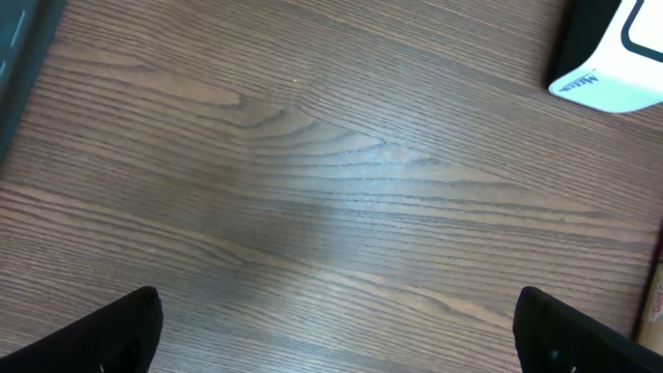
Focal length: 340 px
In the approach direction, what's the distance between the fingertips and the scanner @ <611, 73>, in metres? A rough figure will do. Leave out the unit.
0.21
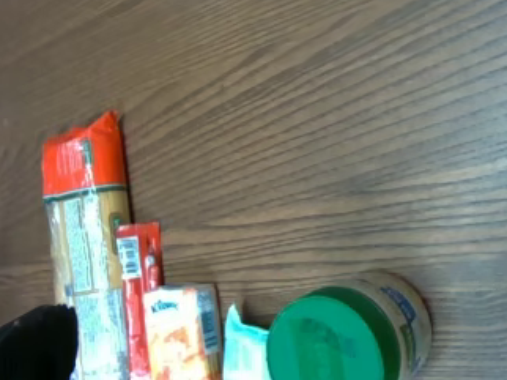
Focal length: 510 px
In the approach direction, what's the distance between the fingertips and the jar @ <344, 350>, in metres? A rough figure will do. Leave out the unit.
0.11
